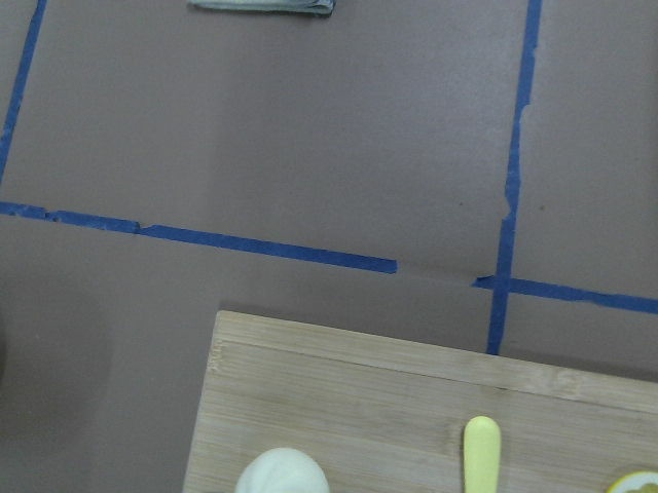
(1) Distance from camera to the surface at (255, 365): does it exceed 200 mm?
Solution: yes
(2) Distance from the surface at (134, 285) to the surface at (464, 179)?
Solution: Close to 254 mm.
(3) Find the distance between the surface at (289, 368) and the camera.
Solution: Roughly 319 mm from the viewpoint.
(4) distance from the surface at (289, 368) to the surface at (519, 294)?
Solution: Estimated: 164 mm.
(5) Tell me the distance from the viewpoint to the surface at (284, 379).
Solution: Somewhere near 318 mm.
